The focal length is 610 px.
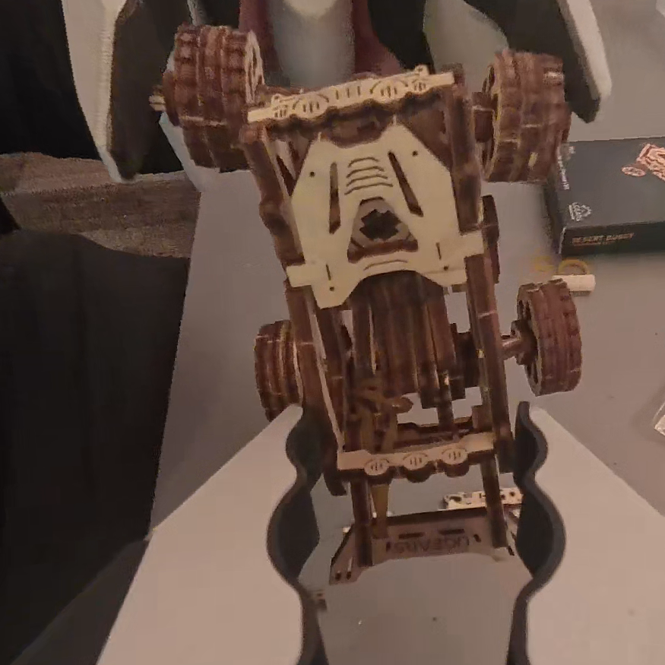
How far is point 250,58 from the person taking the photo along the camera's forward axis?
125 millimetres

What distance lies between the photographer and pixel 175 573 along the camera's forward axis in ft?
0.273

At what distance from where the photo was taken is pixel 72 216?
1.773m

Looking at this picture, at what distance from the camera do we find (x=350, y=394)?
0.447 feet

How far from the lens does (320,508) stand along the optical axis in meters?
0.299

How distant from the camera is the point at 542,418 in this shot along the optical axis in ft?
0.384

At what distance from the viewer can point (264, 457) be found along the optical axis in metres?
0.110
